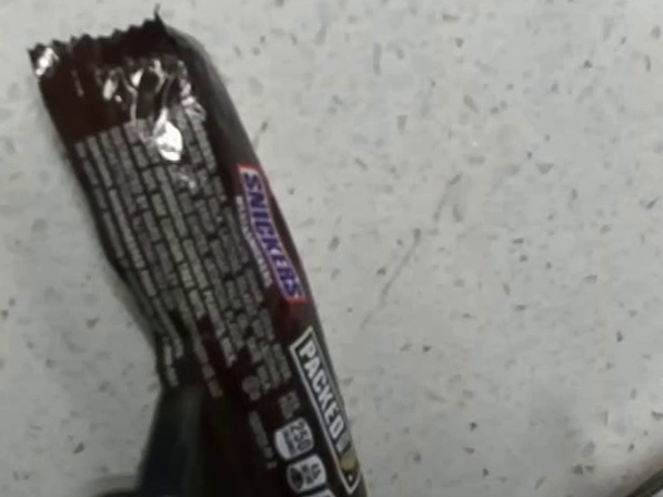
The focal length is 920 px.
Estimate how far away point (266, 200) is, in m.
0.192
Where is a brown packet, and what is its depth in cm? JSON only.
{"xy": [167, 170], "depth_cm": 17.3}
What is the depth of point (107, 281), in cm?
20.7
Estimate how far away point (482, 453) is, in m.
0.222
